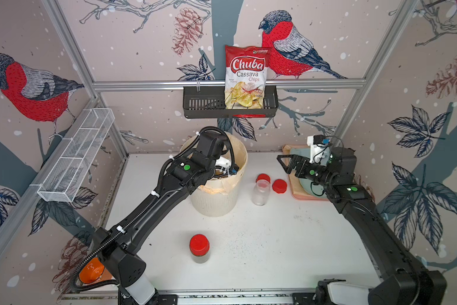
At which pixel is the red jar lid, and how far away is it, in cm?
(263, 176), 113.2 cm
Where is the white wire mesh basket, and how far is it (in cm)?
(76, 152), 81.1 cm
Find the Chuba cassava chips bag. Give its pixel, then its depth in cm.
(245, 67), 85.8 cm
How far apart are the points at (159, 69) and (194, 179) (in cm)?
65.2
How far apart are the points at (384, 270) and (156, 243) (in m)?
0.757
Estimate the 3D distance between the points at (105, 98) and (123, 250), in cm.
85.9
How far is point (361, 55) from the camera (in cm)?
89.1
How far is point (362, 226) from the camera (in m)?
0.501
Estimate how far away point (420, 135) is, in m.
0.722
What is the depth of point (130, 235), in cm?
43.0
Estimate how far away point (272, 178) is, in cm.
110.8
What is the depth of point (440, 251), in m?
0.666
